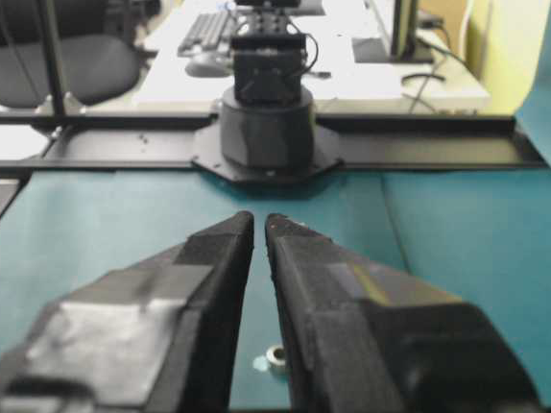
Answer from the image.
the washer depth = 51 cm
